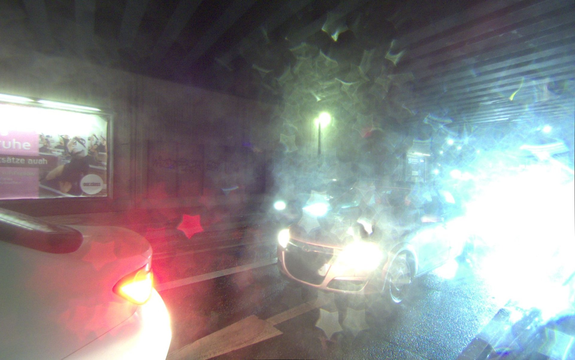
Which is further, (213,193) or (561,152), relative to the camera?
(561,152)

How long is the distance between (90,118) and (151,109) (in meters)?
1.95

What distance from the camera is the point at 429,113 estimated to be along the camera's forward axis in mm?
18330

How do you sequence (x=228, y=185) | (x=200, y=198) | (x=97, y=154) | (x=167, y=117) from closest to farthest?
(x=97, y=154)
(x=167, y=117)
(x=200, y=198)
(x=228, y=185)

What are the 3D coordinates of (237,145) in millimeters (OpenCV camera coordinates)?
(-2037, -1333, 13027)

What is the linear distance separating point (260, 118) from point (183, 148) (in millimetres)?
3965

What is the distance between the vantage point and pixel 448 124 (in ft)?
71.4

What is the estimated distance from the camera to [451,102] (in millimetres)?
15386

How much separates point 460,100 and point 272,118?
31.2 ft

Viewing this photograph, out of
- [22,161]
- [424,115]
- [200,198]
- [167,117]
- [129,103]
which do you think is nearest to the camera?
[22,161]

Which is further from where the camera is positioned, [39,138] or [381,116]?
[381,116]

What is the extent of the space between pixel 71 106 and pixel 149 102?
2316mm

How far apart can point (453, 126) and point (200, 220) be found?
21271 mm

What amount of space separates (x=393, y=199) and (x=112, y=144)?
875 cm

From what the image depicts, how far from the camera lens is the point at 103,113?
946cm

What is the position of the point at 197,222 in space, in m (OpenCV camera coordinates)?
(-2.46, 1.25, 8.46)

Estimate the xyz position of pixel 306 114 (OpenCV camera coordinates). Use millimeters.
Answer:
(1207, -3185, 15890)

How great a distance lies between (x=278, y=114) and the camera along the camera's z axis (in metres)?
14.6

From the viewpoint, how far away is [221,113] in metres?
12.5

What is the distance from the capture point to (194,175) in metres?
11.7

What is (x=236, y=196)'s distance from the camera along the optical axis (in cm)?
1309

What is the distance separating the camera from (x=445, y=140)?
63.9 m

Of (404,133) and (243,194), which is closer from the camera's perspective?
(243,194)
